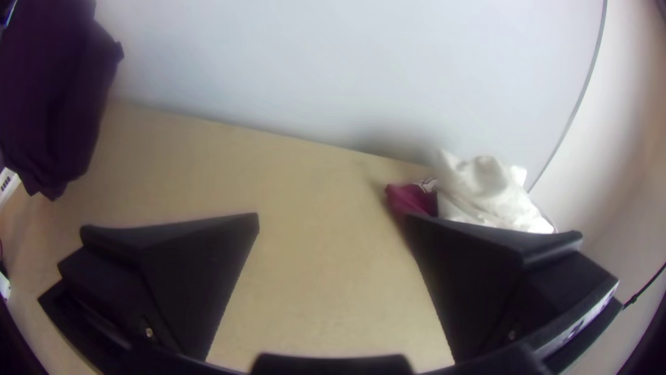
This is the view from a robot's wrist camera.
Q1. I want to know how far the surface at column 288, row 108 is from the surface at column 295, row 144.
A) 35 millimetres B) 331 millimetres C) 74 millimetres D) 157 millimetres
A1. D) 157 millimetres

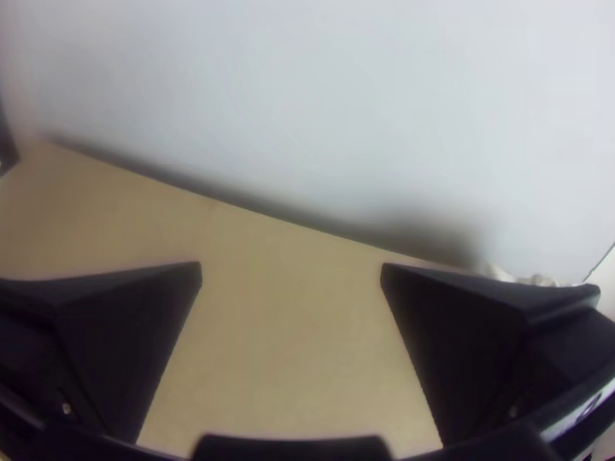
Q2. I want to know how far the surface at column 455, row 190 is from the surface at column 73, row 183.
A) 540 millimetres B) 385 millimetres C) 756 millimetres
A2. C) 756 millimetres

